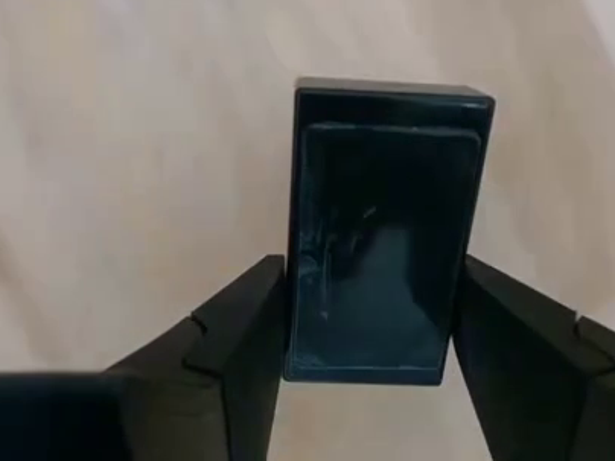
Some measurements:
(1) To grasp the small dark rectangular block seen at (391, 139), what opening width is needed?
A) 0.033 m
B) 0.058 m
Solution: A
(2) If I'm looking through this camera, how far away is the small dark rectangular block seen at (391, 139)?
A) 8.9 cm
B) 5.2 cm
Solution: A
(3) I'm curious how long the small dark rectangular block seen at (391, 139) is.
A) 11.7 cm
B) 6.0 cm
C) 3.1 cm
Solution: B
